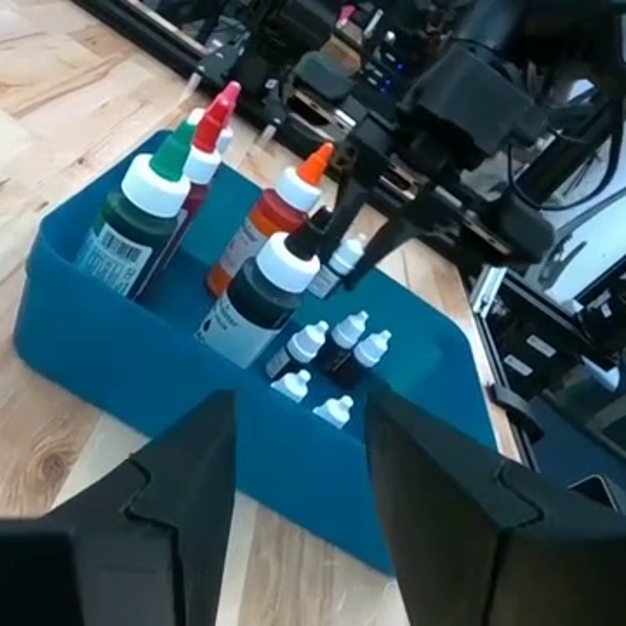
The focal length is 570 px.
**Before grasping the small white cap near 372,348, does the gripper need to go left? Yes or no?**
no

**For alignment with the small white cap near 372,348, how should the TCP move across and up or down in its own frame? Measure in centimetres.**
right by 6.9 centimetres, down by 9.5 centimetres

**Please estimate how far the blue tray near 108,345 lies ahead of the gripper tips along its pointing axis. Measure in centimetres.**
13.6 centimetres

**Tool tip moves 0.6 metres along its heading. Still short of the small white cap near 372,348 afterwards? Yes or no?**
no

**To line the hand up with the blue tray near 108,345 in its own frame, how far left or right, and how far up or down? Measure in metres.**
left by 0.076 metres, down by 0.042 metres

